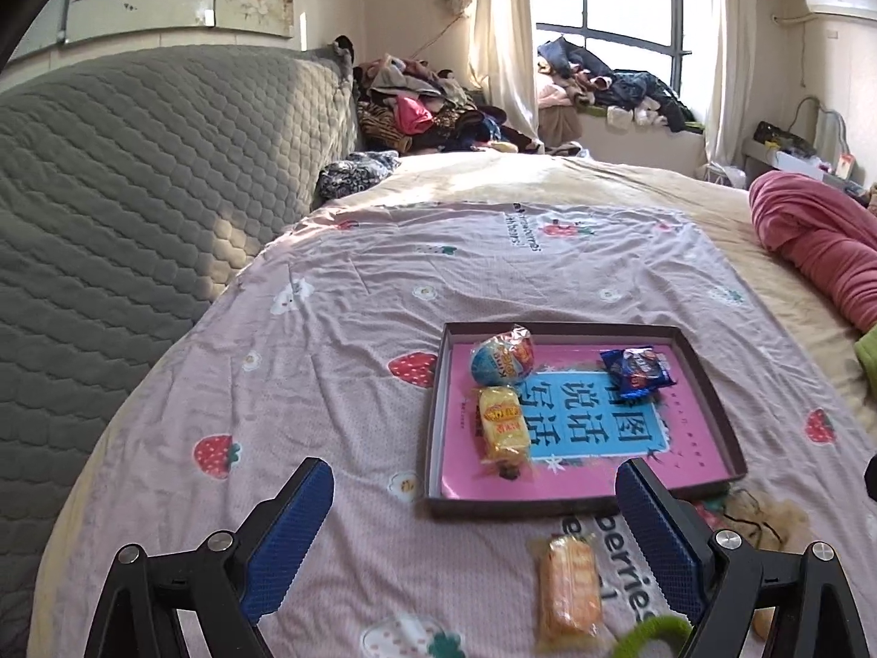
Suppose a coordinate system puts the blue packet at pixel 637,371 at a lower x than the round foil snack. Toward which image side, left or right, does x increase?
Left
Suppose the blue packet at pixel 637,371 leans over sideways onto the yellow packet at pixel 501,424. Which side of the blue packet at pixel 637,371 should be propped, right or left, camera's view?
Left
